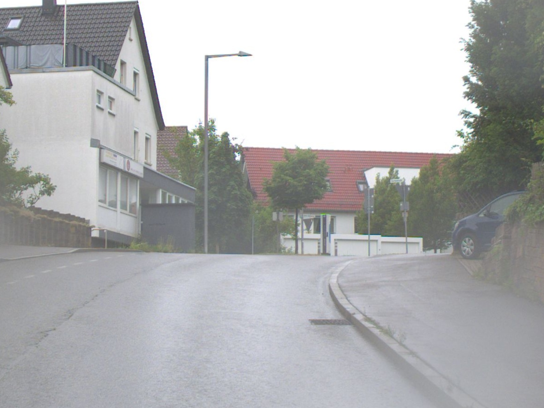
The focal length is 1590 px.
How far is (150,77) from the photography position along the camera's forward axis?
71175 mm

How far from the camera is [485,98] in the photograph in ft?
133

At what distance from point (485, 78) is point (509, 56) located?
2206 mm

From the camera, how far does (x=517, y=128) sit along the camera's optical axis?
125 ft

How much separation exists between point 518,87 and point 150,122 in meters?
34.3

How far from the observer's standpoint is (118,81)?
61.1 meters

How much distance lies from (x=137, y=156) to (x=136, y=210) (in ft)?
6.84

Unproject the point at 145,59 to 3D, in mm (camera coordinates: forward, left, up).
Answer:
(69853, 5592, 6327)

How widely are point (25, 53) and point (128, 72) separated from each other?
7.11m

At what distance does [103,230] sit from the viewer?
50793 millimetres

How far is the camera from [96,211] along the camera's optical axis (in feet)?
194

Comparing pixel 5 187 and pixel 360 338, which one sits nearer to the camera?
pixel 360 338

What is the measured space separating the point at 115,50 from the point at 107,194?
34.3 feet

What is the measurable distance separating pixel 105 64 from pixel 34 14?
342 inches

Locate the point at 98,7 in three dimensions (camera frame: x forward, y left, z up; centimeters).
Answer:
(7005, 767, 865)

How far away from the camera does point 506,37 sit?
136ft

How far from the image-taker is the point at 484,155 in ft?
138

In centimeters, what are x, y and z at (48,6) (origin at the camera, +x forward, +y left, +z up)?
(7061, 997, 876)

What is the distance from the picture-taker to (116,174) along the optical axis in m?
59.9
